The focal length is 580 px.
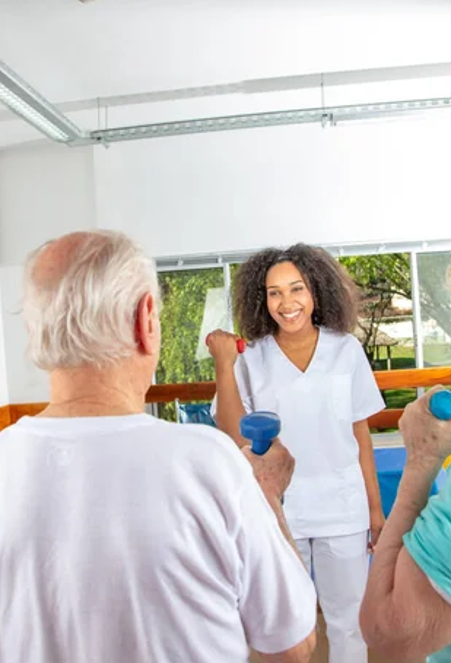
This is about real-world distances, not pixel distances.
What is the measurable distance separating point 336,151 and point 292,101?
58cm

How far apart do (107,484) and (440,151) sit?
176 inches

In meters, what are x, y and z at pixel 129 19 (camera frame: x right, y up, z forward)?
(-0.49, 1.57, 2.90)

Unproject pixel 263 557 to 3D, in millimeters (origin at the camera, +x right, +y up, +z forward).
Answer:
(51, -302, 772)

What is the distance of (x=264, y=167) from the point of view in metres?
4.56

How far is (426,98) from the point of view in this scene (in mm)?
4083

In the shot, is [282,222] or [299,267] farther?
[282,222]

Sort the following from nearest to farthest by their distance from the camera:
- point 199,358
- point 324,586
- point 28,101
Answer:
point 324,586 → point 28,101 → point 199,358

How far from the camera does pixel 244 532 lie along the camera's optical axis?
75 cm

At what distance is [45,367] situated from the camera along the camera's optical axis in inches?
32.6

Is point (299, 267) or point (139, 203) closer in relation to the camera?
point (299, 267)

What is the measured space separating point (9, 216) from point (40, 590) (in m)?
4.53

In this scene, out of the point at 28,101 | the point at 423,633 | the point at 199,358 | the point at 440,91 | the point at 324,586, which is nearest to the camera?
the point at 423,633

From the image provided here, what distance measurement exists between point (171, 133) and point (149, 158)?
0.65 metres

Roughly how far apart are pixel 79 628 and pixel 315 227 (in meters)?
4.11

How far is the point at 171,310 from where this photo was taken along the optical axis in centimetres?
504

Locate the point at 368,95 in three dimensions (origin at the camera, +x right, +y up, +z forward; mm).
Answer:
(1021, 1683, 4124)

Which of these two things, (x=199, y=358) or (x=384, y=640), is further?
(x=199, y=358)

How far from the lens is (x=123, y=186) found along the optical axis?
4.65 m

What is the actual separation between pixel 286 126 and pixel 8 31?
89.2 inches

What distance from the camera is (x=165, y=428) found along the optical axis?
2.54 feet

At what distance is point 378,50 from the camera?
3.43m

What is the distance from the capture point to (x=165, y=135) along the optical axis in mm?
4021
